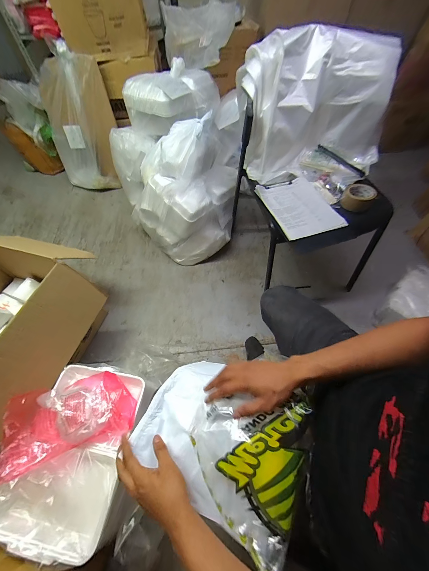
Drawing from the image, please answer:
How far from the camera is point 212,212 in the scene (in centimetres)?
110.8

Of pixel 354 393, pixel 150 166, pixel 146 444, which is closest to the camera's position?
pixel 354 393

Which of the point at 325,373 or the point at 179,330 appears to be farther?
the point at 179,330

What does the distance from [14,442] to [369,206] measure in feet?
4.29

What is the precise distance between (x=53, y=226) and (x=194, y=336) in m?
1.30

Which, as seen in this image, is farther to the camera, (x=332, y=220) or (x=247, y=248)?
(x=247, y=248)

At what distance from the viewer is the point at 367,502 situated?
241mm

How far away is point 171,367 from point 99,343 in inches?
13.81

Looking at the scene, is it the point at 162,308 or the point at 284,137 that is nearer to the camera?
the point at 284,137

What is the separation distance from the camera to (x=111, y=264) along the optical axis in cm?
129.1

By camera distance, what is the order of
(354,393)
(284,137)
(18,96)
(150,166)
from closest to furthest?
(354,393)
(284,137)
(150,166)
(18,96)

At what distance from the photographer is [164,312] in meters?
1.09

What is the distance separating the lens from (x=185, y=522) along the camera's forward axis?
1.027 ft

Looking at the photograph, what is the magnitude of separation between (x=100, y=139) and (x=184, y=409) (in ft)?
5.56

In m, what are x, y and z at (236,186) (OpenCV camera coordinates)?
(0.111, -0.500, 1.135)

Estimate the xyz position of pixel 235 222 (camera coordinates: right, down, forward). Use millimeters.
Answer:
(129, -390, 1399)

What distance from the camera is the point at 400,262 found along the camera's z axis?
133.0cm

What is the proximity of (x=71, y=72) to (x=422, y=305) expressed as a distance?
2094 millimetres

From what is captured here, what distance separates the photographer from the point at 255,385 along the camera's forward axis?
37.5 cm

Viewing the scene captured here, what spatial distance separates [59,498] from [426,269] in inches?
61.08

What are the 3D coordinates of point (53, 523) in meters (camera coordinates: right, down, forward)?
(-0.385, 0.572, 0.540)

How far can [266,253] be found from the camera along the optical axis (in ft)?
4.31

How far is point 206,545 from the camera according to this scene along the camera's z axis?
295mm
